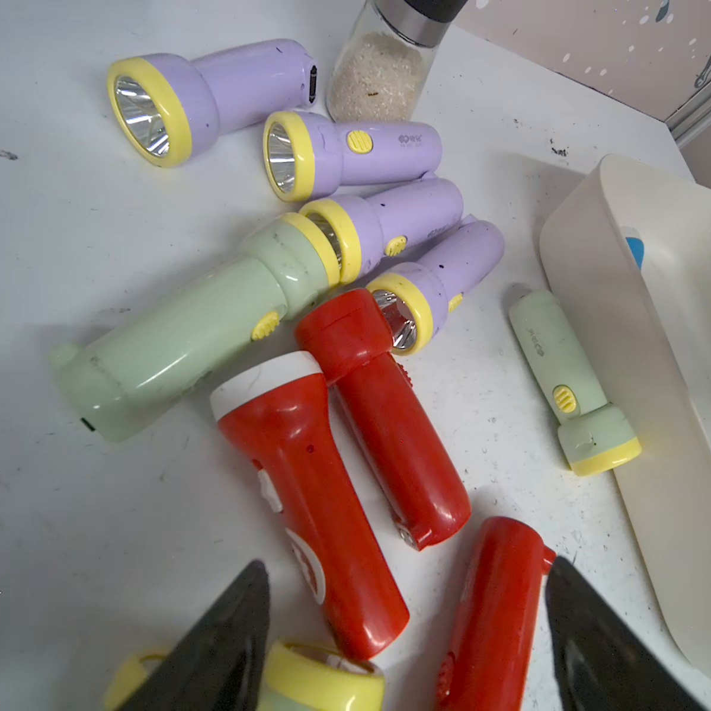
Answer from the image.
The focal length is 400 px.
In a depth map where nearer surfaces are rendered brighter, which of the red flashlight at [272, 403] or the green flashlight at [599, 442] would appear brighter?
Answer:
The red flashlight
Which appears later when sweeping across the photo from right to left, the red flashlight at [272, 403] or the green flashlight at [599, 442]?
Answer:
The red flashlight
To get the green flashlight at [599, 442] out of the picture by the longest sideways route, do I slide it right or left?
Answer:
Left
